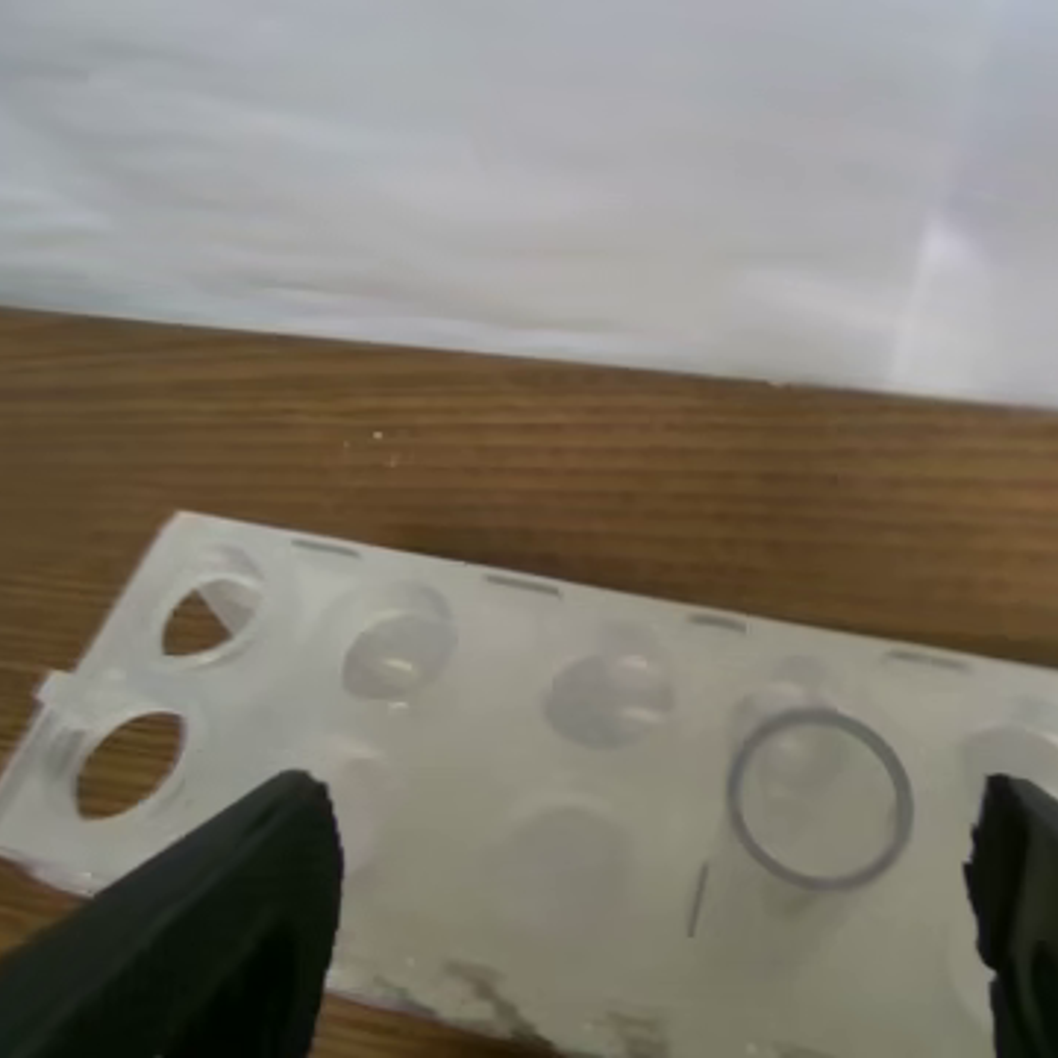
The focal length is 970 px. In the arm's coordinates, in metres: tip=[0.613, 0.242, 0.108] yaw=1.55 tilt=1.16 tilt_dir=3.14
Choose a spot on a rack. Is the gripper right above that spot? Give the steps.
Rack: at (686, 733)
Where the gripper would land: (661, 919)
Offset right in the picture ≈ 0.004 m
Offset up in the picture ≈ 0.023 m
Picture right, in the arm's axes = (cos(yaw), sin(yaw)) = (cos(1.55), sin(1.55)) = (0.021, 1.000)
Picture up, in the arm's axes = (-sin(yaw), cos(yaw)) = (-1.000, 0.021)
Move = offset right × picture right + offset up × picture up = 0.004 × (0.021, 1.000) + 0.023 × (-1.000, 0.021) = (-0.023, 0.004) m
New position = tip + move = (0.613, 0.242) + (-0.023, 0.004) = (0.590, 0.246) m
Distance to move = √((-0.023)² + 0.004²) = 0.023 m
Lined up (within 0.02 m)? 0.023 ≥ 0.02, so no
